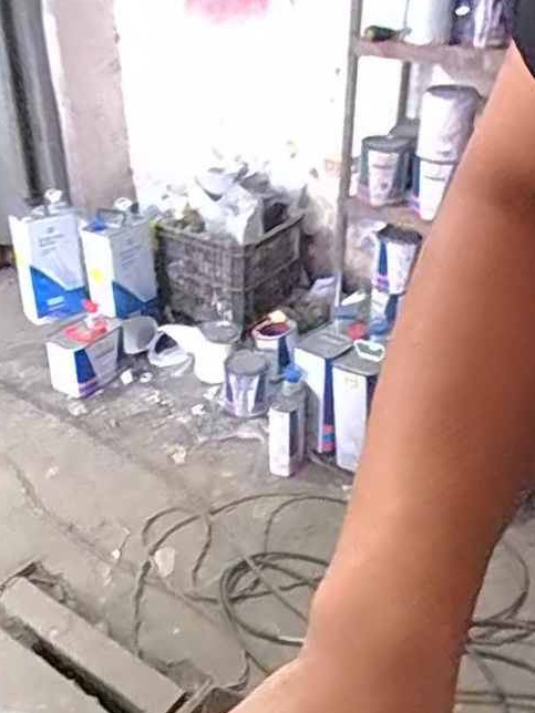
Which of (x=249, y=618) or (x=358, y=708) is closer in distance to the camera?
(x=358, y=708)

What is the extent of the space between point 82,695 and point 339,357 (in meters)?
0.788

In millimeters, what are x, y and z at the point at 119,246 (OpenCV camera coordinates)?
(-387, -286, 1908)

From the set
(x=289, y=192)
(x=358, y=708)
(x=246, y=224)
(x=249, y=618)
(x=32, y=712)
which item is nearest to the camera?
(x=358, y=708)

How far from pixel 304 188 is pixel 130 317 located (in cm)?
65.5

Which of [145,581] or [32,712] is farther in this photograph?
[145,581]

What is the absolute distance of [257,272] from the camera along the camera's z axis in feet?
6.497

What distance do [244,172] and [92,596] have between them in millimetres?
1317

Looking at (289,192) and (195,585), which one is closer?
(195,585)

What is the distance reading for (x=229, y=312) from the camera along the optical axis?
1980mm

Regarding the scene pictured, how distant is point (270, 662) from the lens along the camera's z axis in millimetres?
1157

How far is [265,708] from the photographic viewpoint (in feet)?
0.896

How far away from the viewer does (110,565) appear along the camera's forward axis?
1.334 meters

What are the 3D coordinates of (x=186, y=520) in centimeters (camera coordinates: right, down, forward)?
(-16.0, 32.6, 143.8)

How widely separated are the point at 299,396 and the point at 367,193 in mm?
506

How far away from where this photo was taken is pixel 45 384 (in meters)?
1.827

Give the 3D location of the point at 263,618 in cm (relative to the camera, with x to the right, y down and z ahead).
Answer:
(-0.8, 44.8, 123.8)

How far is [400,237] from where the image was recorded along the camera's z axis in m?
1.618

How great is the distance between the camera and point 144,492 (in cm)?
149.9

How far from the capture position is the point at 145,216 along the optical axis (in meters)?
2.001

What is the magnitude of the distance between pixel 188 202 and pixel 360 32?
28.44 inches

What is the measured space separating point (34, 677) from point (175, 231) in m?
1.233

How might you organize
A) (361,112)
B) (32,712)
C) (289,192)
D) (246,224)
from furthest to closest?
(289,192)
(246,224)
(361,112)
(32,712)
